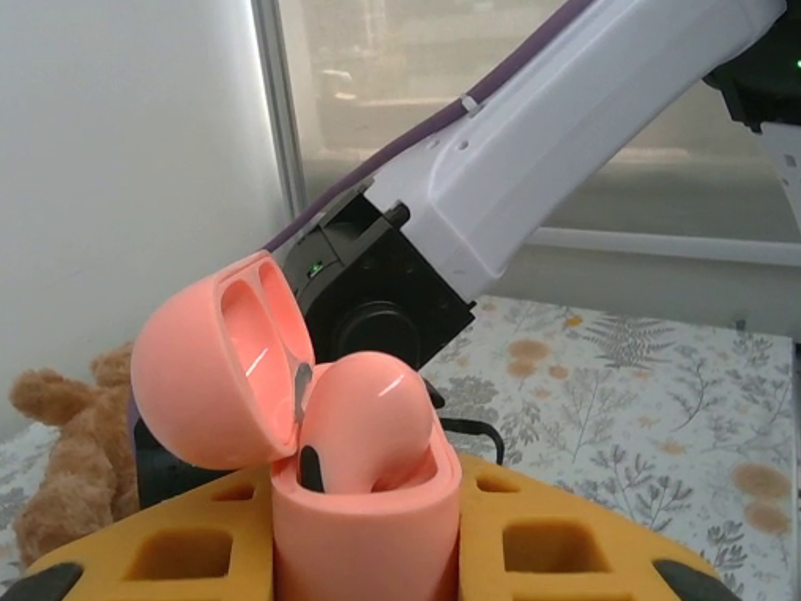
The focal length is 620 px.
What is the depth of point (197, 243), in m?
0.925
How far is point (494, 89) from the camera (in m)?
0.269
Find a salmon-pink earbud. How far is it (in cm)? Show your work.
Pixel: (368, 418)
Endpoints: (301, 422), (431, 422)
Size in pixels = 431 - 301 = 130 px
Physical size ~ 1.5 cm
Distance from the camera = focal length * physical size / size in pixels = 620 * 1.5 / 130 = 7.2 cm
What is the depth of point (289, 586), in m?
0.065
